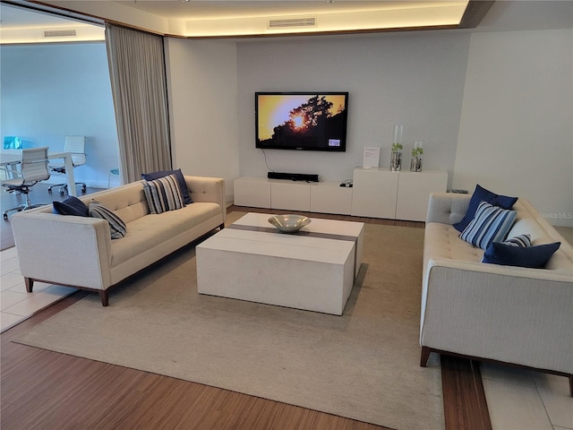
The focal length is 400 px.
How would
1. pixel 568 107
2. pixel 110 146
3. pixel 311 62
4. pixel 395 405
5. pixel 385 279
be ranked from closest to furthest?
pixel 395 405
pixel 385 279
pixel 568 107
pixel 311 62
pixel 110 146

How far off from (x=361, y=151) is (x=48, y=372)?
4.66m

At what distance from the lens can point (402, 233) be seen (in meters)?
4.98

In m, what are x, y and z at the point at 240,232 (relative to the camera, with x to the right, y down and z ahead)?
(-0.42, 0.16, 3.62)

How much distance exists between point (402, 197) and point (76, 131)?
596cm

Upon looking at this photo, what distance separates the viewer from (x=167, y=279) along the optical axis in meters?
3.63

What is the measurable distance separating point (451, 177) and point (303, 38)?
277 cm

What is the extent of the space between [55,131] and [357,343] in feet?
23.9

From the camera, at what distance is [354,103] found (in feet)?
18.8

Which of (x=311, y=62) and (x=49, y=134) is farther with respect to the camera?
(x=49, y=134)

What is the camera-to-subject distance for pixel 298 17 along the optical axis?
17.0 ft

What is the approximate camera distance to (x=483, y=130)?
527 centimetres

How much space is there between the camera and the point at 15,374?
2361 millimetres

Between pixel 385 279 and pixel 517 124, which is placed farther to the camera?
pixel 517 124

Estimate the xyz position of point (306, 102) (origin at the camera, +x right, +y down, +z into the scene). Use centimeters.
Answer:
(29, -164, 586)

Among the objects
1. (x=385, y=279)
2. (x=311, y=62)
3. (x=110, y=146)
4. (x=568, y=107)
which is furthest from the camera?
(x=110, y=146)

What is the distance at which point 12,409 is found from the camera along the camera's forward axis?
2084 mm

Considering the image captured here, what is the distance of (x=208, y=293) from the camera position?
10.9 feet

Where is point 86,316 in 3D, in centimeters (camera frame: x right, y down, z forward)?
(-149, 76, 299)

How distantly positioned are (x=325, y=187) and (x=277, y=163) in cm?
101

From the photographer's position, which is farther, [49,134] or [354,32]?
[49,134]

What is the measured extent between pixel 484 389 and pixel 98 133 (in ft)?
23.7

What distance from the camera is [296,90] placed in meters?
5.96
